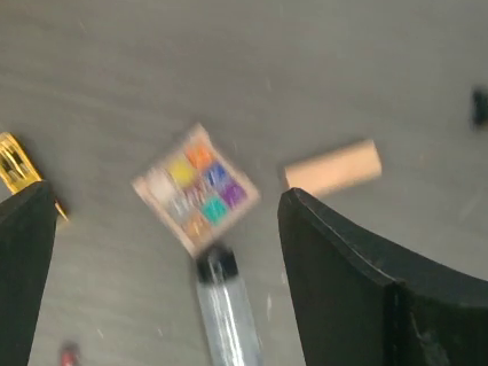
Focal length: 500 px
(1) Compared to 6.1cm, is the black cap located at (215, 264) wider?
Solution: no
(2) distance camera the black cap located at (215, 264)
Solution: 35.2cm
